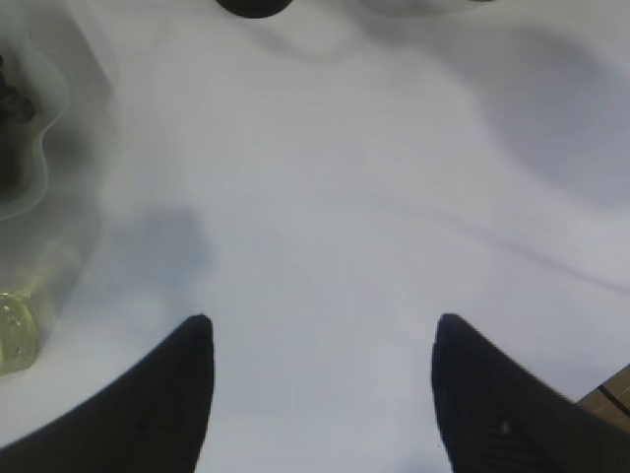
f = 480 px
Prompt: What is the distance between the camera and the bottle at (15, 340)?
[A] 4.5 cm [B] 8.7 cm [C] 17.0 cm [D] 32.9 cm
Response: [D]

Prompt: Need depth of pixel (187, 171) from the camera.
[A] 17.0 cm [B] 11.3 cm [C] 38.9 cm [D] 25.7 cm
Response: [C]

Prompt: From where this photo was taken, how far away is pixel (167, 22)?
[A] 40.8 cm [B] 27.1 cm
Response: [A]

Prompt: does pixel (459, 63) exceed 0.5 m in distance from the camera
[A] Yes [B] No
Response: [B]

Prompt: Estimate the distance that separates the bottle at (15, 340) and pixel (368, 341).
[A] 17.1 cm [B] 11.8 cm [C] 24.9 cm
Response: [C]

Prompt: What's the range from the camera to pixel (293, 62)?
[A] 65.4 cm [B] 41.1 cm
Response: [B]

